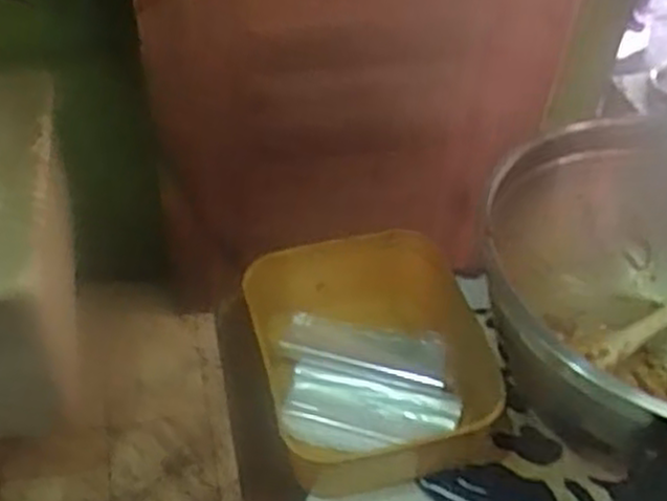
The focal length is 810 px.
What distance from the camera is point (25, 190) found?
3.760 ft

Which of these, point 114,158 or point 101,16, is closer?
point 101,16

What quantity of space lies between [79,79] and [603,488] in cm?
124.2

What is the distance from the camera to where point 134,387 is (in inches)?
66.17

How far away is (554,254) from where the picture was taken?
734 mm

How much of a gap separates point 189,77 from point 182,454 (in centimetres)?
71.5

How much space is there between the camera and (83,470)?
1.528m

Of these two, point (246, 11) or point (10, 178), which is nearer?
point (10, 178)

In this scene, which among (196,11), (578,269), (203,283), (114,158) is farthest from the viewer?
(203,283)

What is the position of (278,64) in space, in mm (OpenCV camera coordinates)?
(-104, -329, 1499)

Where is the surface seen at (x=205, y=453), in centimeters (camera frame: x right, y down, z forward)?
(-25.5, 40.2, 156.2)

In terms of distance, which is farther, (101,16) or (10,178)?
(101,16)

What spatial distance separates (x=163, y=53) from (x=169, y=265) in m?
0.554

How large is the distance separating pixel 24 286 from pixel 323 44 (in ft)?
2.308

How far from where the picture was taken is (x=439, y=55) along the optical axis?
1.517 meters

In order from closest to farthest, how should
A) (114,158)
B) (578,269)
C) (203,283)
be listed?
1. (578,269)
2. (114,158)
3. (203,283)

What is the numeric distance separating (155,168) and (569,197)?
108.9cm

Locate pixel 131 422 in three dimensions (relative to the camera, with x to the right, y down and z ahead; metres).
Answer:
(-0.410, 0.348, 1.589)

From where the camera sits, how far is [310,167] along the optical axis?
166.0cm

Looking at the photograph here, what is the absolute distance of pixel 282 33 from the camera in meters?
1.447

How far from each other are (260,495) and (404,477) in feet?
0.351

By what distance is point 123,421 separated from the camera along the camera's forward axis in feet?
5.212

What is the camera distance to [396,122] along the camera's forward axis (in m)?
1.597
